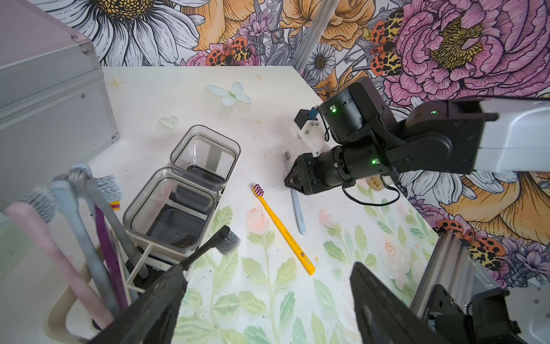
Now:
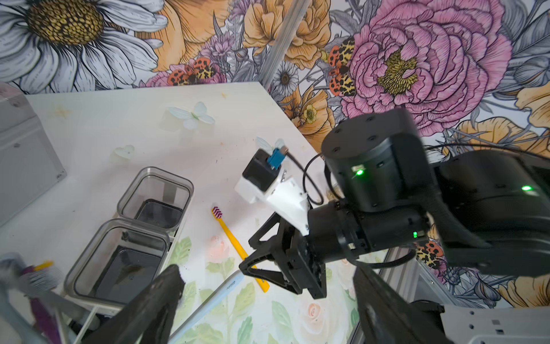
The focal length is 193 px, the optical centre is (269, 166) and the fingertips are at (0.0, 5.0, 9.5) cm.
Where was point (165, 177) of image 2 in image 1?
[211, 138]
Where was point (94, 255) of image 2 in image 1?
[149, 200]
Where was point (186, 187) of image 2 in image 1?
[231, 150]
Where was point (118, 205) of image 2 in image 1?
[170, 156]
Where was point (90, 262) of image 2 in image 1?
[145, 206]
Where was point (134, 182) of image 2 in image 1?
[185, 138]
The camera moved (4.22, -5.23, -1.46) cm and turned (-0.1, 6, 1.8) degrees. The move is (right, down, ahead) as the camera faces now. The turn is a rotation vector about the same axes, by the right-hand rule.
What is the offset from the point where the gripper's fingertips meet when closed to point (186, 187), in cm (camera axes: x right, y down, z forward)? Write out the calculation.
In image 1: (231, 150)
Lens distortion: small
Corrected for the turn = (231, 150) rotated by (0.1, -6, -1.8) degrees = (209, 151)
Shift in y = 151 - 187 = -36 px
Pixels from centre = 151 - 166 = -15 px
Depth = (focal length * move down - pixels from centre * move ahead) / shift = (193 * (-5.23) - (-15) * (-1.46)) / (-36) = (-1009.39 - 21.9) / (-36) = -1031.29 / (-36) = 28.6 cm
Right of the camera ~ -12.3 cm
Down from the camera ~ 2.9 cm
From the fingertips = (right, down, depth) - fingertips = (-12.3, 2.9, 28.6) - (0.0, 5.0, 9.5) = (-12.3, -2.1, 19.1) cm
Between the fingers? no
